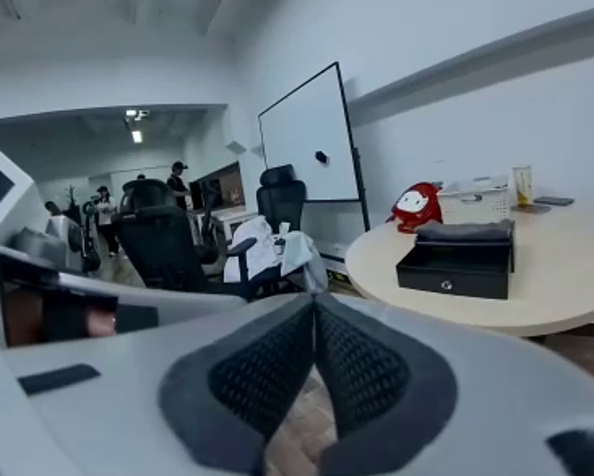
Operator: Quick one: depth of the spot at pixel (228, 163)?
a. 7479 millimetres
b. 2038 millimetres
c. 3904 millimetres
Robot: c
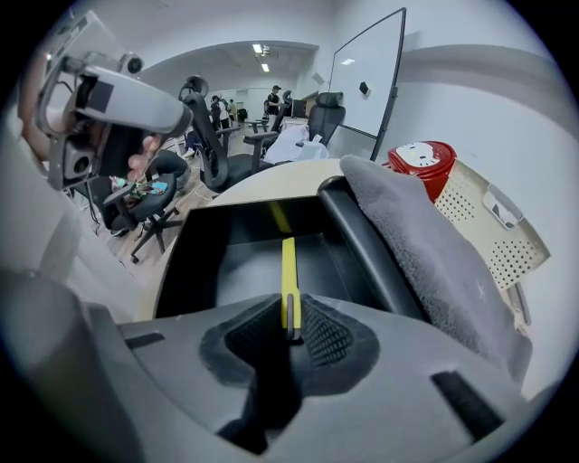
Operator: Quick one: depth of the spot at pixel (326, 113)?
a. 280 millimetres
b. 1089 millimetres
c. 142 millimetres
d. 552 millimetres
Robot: b
